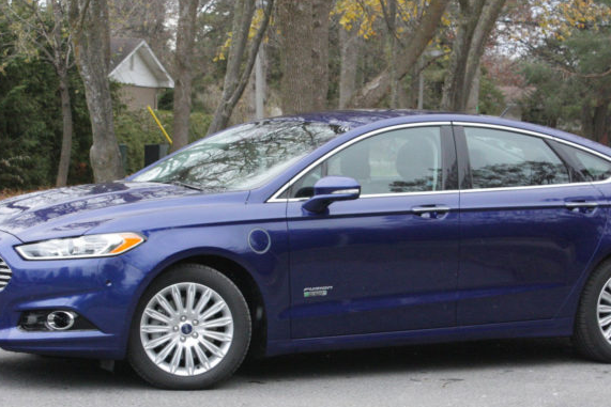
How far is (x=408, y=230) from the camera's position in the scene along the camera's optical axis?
690 cm

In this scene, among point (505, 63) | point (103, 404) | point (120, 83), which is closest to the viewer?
point (103, 404)

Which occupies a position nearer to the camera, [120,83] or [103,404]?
[103,404]

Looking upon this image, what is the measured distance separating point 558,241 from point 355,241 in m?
1.47

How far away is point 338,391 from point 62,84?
20656mm

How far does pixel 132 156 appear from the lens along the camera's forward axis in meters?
31.1

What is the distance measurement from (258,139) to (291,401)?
192cm

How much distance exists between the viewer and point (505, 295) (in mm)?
7223

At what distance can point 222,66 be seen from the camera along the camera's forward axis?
58.9 m

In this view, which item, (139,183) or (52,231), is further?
(139,183)

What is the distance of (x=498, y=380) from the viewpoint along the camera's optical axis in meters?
7.02

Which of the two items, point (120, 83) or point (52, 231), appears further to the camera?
point (120, 83)

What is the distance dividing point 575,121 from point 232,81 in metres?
48.8

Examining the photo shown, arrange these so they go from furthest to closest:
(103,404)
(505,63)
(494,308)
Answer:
(505,63)
(494,308)
(103,404)

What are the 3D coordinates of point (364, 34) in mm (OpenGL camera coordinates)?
(1590, 4564, -30569)

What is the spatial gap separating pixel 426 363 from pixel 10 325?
2839 mm

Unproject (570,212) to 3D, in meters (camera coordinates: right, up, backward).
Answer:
(1.74, -0.06, -7.41)

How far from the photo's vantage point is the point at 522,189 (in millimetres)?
7356

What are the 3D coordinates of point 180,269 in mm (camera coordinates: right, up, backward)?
(-699, -371, -6328)

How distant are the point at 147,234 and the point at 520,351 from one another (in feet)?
10.5

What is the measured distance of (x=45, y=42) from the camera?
2627 centimetres

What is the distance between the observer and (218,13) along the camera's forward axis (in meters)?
53.8

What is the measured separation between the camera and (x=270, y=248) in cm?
651
